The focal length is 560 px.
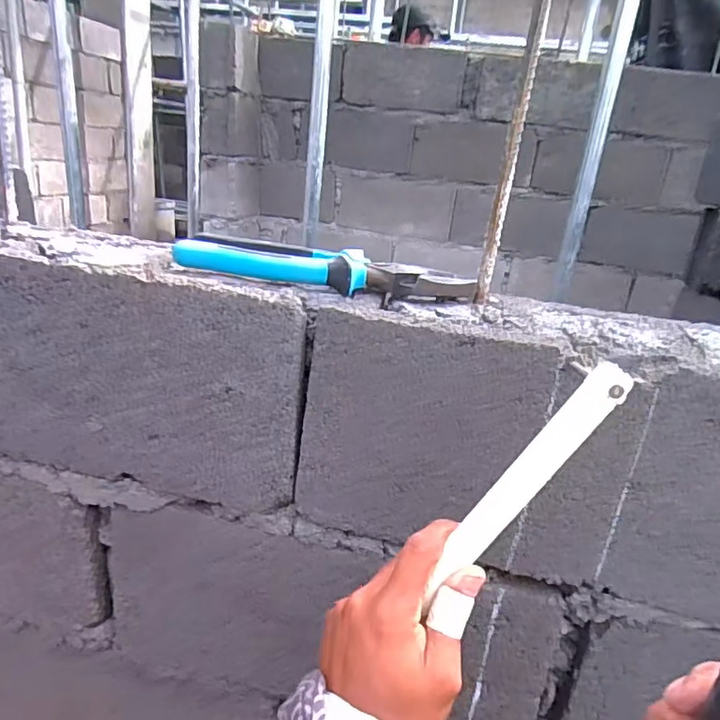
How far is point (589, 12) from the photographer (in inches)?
77.49

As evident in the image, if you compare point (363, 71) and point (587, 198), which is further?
point (363, 71)

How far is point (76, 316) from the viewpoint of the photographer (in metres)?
0.45

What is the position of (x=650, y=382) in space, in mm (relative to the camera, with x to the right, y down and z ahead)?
(191, 15, 371)

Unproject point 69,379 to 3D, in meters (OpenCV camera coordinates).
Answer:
(-0.243, 0.016, 0.472)

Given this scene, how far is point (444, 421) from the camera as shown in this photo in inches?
16.26

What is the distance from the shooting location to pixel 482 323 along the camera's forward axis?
40.6 cm

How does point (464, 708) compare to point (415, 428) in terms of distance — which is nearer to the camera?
point (415, 428)

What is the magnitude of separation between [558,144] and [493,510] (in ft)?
5.54

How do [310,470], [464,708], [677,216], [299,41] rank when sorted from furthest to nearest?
[299,41]
[677,216]
[464,708]
[310,470]

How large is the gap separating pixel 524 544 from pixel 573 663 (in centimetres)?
14.3

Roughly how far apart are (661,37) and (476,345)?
7.310 feet

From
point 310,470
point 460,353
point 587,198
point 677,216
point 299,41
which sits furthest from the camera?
point 299,41

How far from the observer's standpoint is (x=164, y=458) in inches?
18.82

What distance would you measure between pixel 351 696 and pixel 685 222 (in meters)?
1.86

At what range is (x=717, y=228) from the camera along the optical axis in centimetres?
117.8

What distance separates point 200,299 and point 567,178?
1658mm

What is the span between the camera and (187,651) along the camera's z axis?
0.55 meters

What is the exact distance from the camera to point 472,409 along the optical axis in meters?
0.41

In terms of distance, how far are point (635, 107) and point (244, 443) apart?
5.969ft

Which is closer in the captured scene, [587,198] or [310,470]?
[310,470]

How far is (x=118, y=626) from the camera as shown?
1.840 ft

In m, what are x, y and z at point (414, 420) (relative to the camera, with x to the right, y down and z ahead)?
(0.040, 0.045, 0.418)
